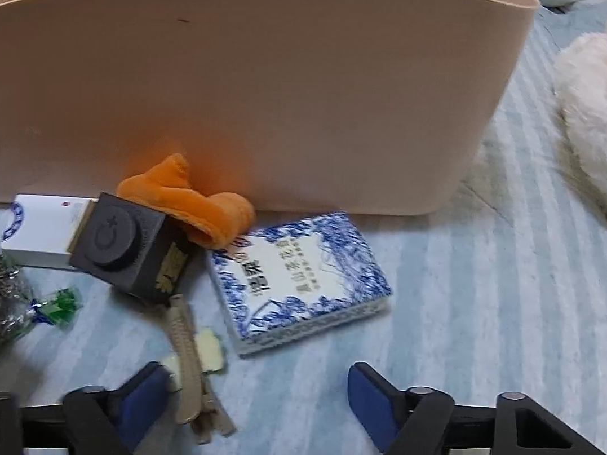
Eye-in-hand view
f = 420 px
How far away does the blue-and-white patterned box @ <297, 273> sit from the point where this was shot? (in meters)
The depth is 0.161 meters.
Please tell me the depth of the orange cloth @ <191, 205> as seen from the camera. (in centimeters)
Its depth is about 15.2 centimeters.
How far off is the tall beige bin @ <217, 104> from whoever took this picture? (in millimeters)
Roughly 141 millimeters from the viewpoint.
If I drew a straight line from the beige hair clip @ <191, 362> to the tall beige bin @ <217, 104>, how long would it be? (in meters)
~0.096 meters
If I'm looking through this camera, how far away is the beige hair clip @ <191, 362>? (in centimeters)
Roughly 15.7 centimeters.
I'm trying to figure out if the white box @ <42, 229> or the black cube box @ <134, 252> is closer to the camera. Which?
Pretty sure it's the black cube box.
